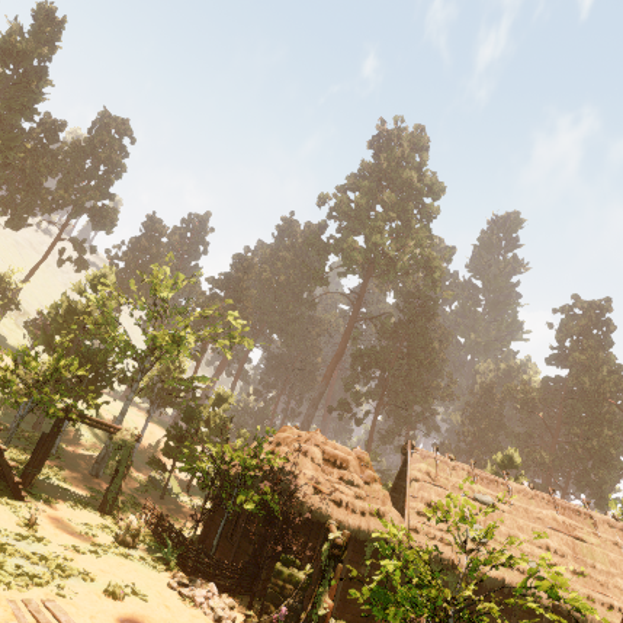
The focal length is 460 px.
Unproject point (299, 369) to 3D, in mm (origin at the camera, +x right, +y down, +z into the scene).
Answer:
(-2095, 8289, 68383)

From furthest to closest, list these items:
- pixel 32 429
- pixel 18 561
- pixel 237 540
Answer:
pixel 32 429, pixel 237 540, pixel 18 561

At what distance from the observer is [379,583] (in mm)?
20083

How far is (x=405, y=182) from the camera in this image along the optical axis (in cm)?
6226

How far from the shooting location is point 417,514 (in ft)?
74.3

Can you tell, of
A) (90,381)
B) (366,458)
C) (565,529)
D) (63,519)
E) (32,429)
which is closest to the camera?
(63,519)

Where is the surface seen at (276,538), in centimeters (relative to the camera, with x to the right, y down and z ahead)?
(-127, 757, 1592)

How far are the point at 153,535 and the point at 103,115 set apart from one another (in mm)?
49624

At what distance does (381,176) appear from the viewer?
64.7m

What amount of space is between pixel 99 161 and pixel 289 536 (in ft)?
173

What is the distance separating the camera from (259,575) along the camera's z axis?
52.3 ft

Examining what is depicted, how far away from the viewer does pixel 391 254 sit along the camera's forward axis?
5659 centimetres

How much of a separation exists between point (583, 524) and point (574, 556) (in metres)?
2.42

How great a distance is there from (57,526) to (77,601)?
616cm

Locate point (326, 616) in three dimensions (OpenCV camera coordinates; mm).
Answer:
(240, 6560, 10413)

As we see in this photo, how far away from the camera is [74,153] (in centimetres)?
5097

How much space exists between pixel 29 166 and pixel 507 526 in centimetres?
5106

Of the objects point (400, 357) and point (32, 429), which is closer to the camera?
point (32, 429)

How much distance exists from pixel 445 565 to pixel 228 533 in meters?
9.44

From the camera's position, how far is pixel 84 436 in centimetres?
3755

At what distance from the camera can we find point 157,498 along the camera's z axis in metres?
30.1

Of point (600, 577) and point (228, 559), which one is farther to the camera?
point (600, 577)
